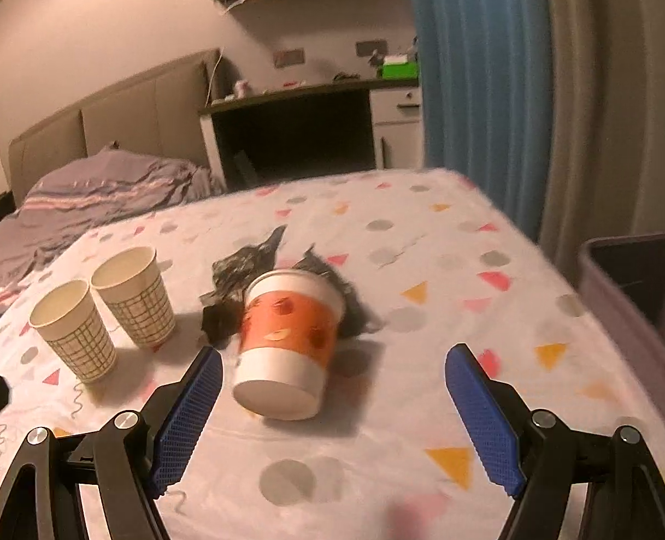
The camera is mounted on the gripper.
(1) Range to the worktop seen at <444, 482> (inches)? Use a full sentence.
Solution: From the lens, the worktop seen at <444, 482> is about 6.0 in away.
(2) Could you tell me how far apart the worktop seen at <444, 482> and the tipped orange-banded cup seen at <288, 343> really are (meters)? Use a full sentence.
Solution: The real-world distance between the worktop seen at <444, 482> and the tipped orange-banded cup seen at <288, 343> is approximately 0.121 m.
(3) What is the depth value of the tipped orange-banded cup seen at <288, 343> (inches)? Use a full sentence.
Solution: In camera coordinates, the tipped orange-banded cup seen at <288, 343> has a depth of 7.5 in.
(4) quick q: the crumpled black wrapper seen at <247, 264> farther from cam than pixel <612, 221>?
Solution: No
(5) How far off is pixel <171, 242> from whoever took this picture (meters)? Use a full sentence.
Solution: The estimated depth of pixel <171, 242> from the camera is 0.469 m.
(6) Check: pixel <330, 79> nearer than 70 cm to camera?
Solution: No
